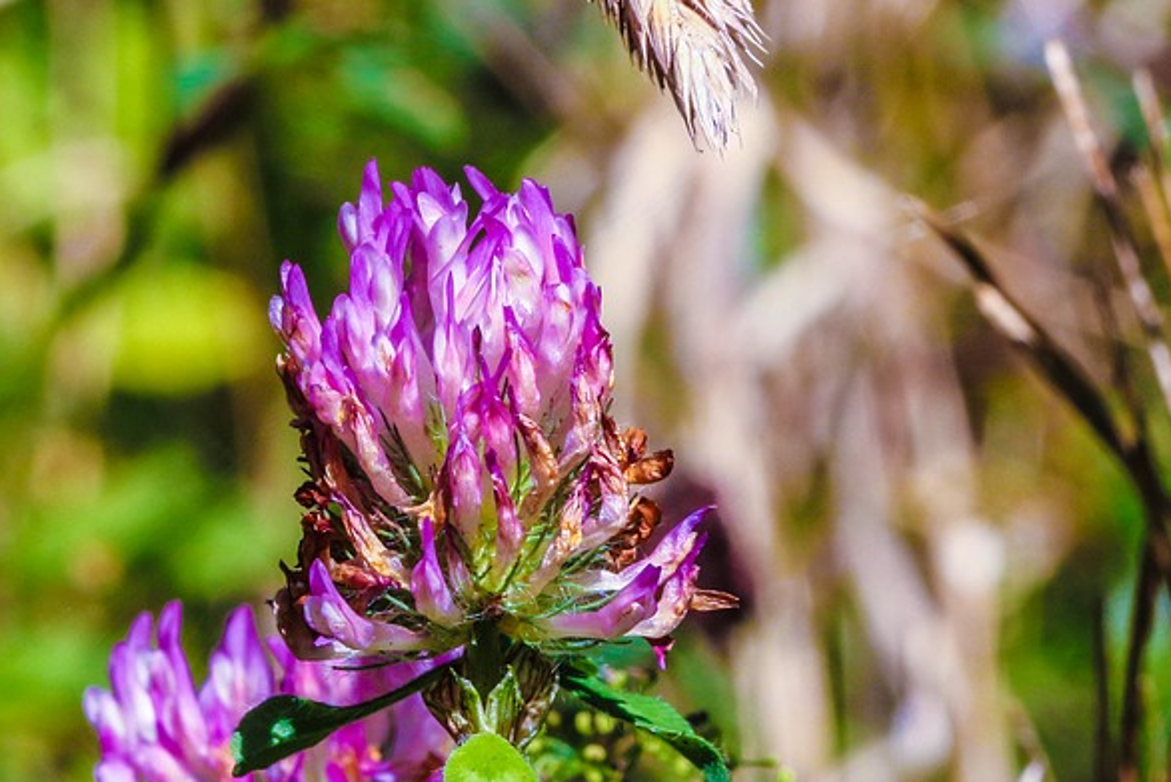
> If you measured the withered purple flower seen at [472, 441] with a tape, what would you get along its longest side (centimetres)? Number only.
2.6
